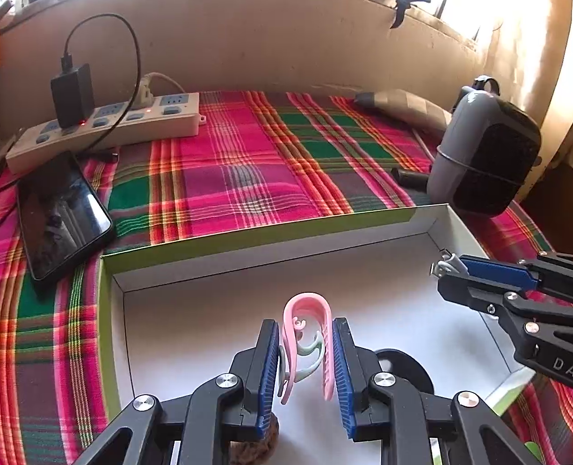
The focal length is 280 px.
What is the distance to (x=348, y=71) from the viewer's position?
43.3 cm

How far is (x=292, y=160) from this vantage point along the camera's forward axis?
26.5cm

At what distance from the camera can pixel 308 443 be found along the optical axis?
0.341 feet

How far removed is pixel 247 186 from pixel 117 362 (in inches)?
6.38

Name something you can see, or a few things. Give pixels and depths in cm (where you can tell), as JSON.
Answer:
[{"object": "folded white USB cable", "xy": [450, 264]}, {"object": "black phone", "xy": [64, 217]}, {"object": "white power strip", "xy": [124, 128], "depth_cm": 23.7}, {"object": "pink hair clip", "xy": [308, 311], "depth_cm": 12.4}]

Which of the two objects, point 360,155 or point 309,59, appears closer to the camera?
point 360,155

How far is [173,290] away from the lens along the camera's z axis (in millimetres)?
149

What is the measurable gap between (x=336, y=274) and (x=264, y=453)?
11.8 cm

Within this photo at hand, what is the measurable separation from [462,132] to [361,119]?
207 mm

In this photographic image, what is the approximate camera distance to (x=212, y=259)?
0.150m

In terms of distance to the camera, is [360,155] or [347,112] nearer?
[360,155]

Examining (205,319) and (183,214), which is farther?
(183,214)

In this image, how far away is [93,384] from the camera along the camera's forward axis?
0.103 m

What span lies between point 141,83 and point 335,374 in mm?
334

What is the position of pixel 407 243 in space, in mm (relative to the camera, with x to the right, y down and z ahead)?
(96, 7, 206)

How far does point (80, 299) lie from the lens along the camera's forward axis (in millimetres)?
132

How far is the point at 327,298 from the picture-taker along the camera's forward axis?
6.39 inches

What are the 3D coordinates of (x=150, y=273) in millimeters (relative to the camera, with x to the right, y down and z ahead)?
(-75, 21, 139)
